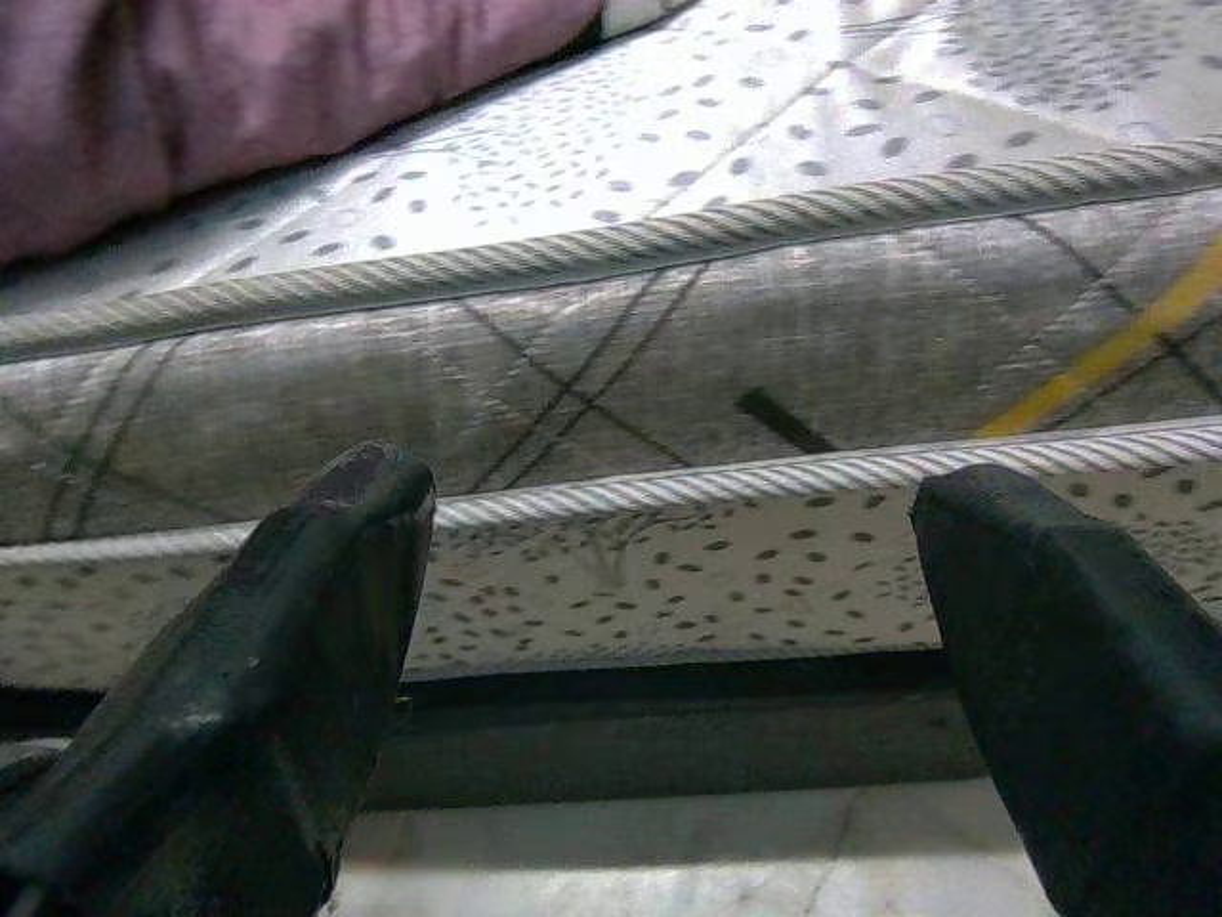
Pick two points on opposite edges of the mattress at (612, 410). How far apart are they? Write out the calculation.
Real size ≈ 22.8 cm
Opposite edges: (602, 49), (620, 664)
Size in the image = √((620 − 602)² + (664 − 49)²) = 615 px
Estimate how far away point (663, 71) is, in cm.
24.3
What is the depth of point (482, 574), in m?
0.255
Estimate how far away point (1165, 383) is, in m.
0.194
